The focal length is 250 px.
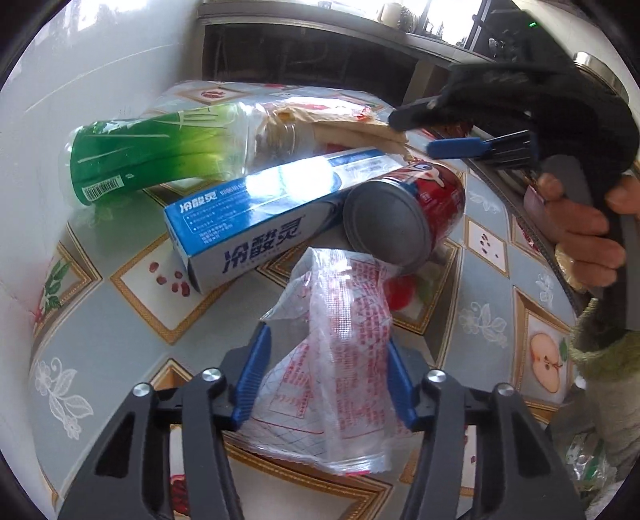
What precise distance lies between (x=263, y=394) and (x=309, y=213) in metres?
0.11

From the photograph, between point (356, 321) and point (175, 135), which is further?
point (175, 135)

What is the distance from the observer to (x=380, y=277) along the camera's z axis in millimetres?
122

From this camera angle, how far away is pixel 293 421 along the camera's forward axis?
8.7 cm

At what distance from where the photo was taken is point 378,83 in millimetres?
1183

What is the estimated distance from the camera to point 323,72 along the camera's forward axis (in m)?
1.09

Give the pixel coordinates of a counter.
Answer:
(293, 15)

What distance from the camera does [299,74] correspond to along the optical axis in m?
1.09

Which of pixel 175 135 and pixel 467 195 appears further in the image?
pixel 467 195

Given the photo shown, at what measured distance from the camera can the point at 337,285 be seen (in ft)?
0.36

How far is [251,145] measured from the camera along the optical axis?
0.17 metres

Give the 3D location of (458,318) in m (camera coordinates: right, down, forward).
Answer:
(0.102, 0.040, 0.157)

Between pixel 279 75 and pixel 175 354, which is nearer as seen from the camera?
pixel 175 354

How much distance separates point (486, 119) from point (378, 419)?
166mm

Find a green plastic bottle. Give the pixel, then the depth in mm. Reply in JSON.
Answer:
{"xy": [152, 156], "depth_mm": 128}

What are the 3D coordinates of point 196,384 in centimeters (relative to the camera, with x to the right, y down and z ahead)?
(-4.2, 4.0, 6.7)

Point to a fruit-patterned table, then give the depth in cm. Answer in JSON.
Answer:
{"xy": [132, 303], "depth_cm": 11.0}

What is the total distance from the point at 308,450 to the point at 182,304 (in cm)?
10.0

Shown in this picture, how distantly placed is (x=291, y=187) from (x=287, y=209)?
2.2 centimetres

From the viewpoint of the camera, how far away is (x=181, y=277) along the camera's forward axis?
0.13 m
